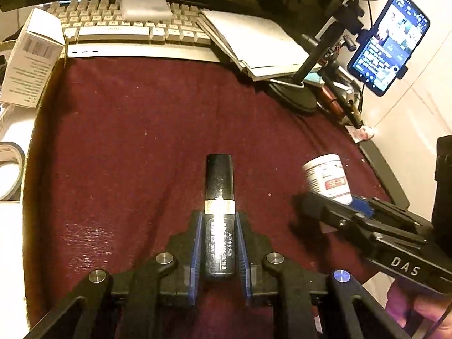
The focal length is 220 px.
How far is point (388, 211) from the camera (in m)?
0.154
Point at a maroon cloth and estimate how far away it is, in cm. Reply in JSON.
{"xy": [135, 126], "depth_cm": 19.3}
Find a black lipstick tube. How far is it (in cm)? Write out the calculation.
Location: (219, 205)
Edge pixels: (204, 216), (234, 216)
Size in pixels = 234 - 204 = 30 px
Physical size ~ 1.6 cm
Depth = focal length * physical size / size in pixels = 220 * 1.6 / 30 = 11.7 cm
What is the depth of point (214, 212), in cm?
11.3
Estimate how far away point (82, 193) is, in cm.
14.0
